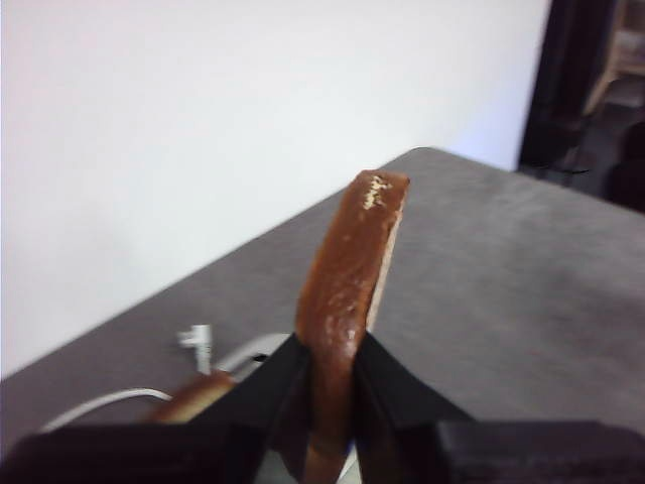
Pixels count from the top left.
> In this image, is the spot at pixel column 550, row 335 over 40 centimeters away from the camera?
Yes
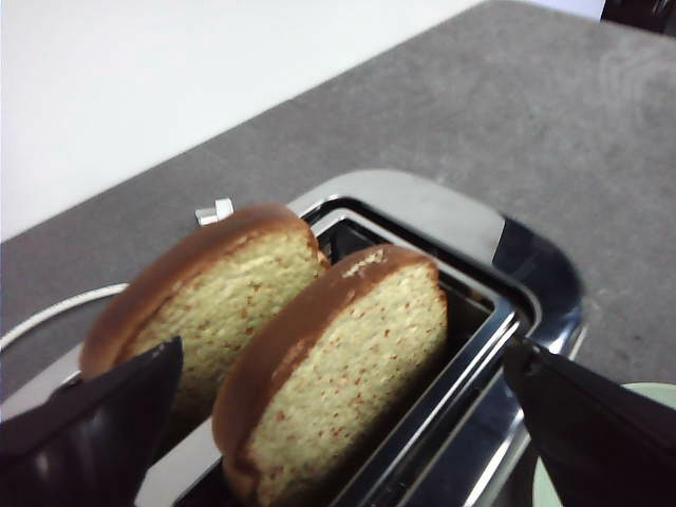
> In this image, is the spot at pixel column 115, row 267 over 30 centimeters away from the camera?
Yes
